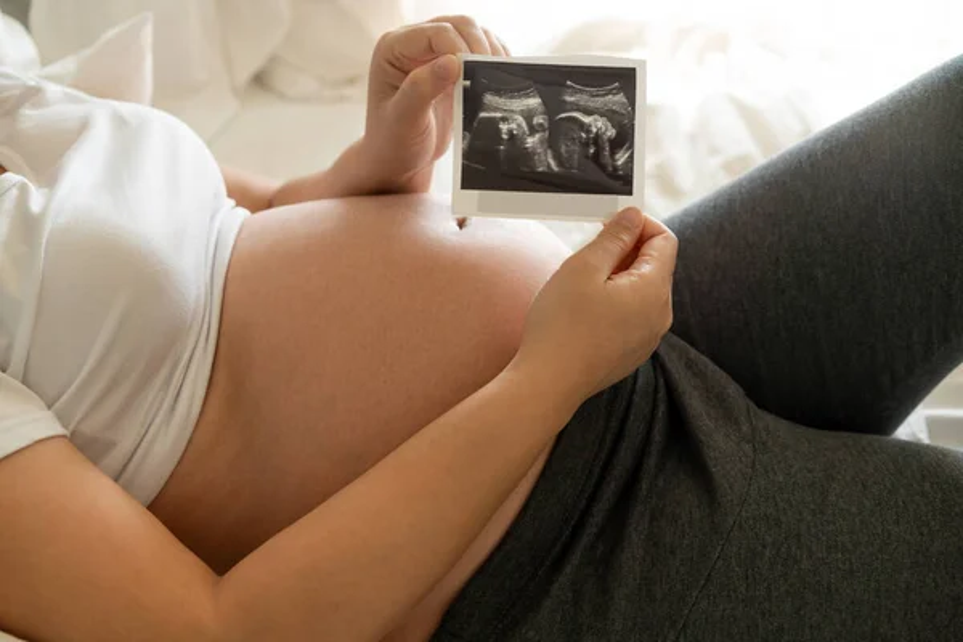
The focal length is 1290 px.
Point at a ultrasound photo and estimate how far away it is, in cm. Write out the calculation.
Location: (548, 127)
Opposite edges: (463, 124), (634, 134)
Apparent span = sqrt((634 - 463)^2 + (134 - 124)^2) = 171 px
Actual span: about 10.0 cm
Depth = focal length * actual span / apparent span = 1290 * 10.0 / 171 = 75.4 cm
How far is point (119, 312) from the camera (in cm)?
71.2
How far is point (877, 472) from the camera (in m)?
0.737
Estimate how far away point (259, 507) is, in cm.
74.4
